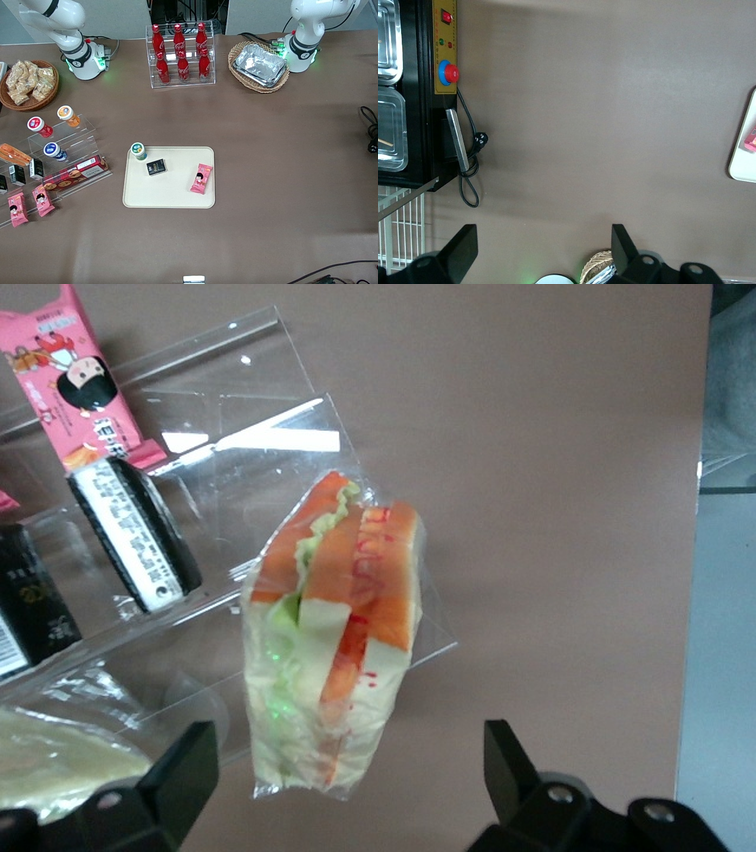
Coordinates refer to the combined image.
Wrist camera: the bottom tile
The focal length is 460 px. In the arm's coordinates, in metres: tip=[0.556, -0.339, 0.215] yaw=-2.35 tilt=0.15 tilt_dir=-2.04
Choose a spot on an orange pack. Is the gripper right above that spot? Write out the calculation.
Orange pack: at (337, 639)
Going straight down, the gripper lands at: (354, 725)
Error right in the image ≈ -0.005 m
Error up in the image ≈ 0.031 m
Image right, in the arm's axes = (cos(yaw), sin(yaw)) = (cos(-2.35), sin(-2.35)) = (-0.703, -0.711)
Image up, in the arm's axes = (-sin(yaw), cos(yaw)) = (0.711, -0.703)
Move = error right * image right + error up * image up = -0.005 * (-0.703, -0.711) + 0.031 * (0.711, -0.703) = (0.026, -0.018) m
New position = tip + move = (0.556, -0.339) + (0.026, -0.018) = (0.582, -0.357) m
Distance to move = sqrt(0.026^2 + (-0.018)^2) = 0.032 m
Lined up (within 0.02 m)? 0.032 >= 0.02, so no
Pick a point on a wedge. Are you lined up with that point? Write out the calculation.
Wedge: at (46, 763)
Going straight down, the gripper lands at: (354, 725)
Error right in the image ≈ -0.120 m
Error up in the image ≈ -0.025 m
Image right, in the arm's axes = (cos(yaw), sin(yaw)) = (cos(-2.35), sin(-2.35)) = (-0.703, -0.711)
Image up, in the arm's axes = (-sin(yaw), cos(yaw)) = (0.711, -0.703)
Move = error right * image right + error up * image up = -0.120 * (-0.703, -0.711) + (-0.025) * (0.711, -0.703) = (0.067, 0.103) m
New position = tip + move = (0.556, -0.339) + (0.067, 0.103) = (0.623, -0.236) m
Distance to move = sqrt(0.067^2 + 0.103^2) = 0.123 m
Lined up (within 0.02 m)? 0.123 >= 0.02, so no
